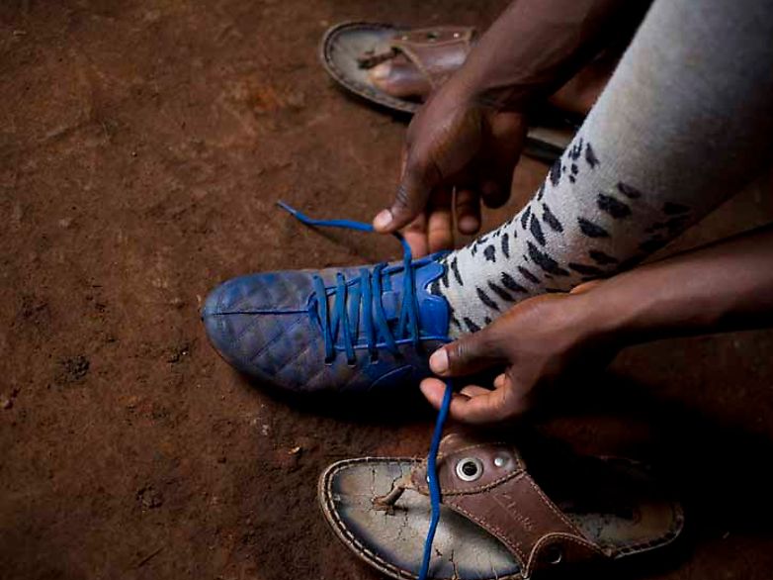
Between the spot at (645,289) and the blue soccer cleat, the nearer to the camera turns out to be the spot at (645,289).
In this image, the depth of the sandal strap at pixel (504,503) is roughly 77 cm.
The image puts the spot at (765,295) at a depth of 66 cm.
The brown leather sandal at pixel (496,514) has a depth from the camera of 77 cm.
